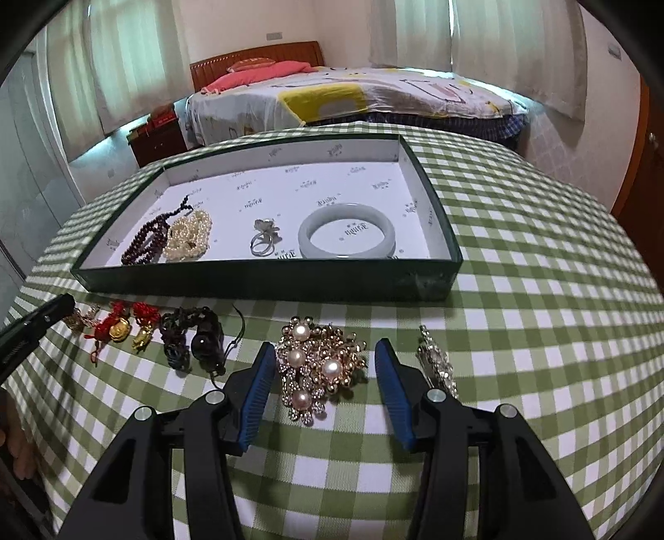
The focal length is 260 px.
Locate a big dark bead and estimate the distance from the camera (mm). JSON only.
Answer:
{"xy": [195, 341], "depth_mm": 125}

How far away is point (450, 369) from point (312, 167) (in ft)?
0.824

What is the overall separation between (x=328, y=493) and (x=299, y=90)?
636 millimetres

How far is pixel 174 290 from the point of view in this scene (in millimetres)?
158

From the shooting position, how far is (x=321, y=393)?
109mm

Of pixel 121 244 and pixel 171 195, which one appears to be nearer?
pixel 121 244

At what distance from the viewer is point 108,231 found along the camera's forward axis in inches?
8.11

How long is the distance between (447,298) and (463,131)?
3.098 ft

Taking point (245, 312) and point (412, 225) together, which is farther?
point (412, 225)

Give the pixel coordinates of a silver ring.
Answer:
(264, 241)

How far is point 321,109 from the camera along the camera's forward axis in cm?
47.0

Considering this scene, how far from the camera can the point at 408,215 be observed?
195mm

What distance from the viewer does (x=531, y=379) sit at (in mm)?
99

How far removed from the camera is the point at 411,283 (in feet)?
0.419

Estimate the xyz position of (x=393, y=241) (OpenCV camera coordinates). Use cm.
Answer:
(4.7, -3.0, 16.5)

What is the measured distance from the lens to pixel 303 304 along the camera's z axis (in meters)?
0.150

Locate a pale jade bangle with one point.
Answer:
(347,237)

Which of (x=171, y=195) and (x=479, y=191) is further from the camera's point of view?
(x=171, y=195)

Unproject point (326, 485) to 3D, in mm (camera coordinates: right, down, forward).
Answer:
(1, 87, 85)

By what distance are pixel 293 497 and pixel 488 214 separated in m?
0.257
